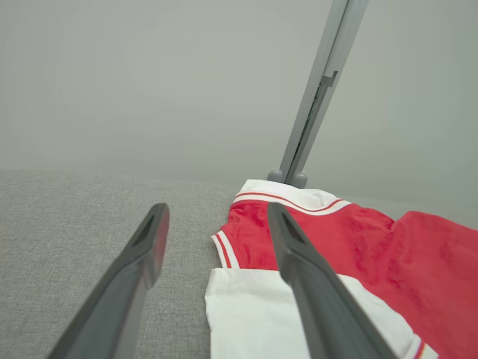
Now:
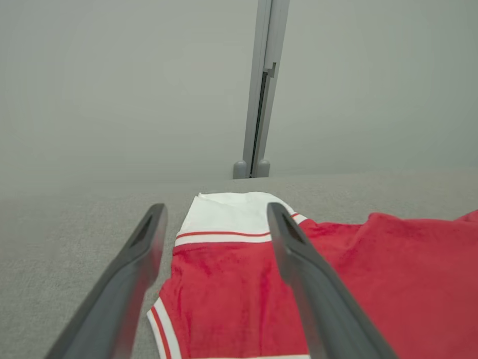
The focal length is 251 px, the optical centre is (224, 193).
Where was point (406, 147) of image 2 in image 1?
[453, 185]
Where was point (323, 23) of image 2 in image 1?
[395, 37]
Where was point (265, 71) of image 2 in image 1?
[323, 80]
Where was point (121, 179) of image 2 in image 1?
[149, 169]
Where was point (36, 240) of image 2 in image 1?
[63, 222]
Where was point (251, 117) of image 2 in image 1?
[297, 126]
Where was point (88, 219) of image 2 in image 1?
[125, 207]
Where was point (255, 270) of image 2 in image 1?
hidden
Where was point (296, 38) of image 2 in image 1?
[364, 49]
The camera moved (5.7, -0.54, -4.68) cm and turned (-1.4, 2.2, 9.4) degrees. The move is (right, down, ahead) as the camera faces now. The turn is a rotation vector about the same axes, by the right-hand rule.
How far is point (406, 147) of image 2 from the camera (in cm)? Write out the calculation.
Same point in image 1: (453, 185)
Lens distortion: too large to triangulate
Estimated depth: about 81.9 cm
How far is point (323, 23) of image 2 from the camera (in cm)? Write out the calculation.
Same point in image 1: (395, 37)
Lens distortion: too large to triangulate
Estimated depth: about 57.4 cm
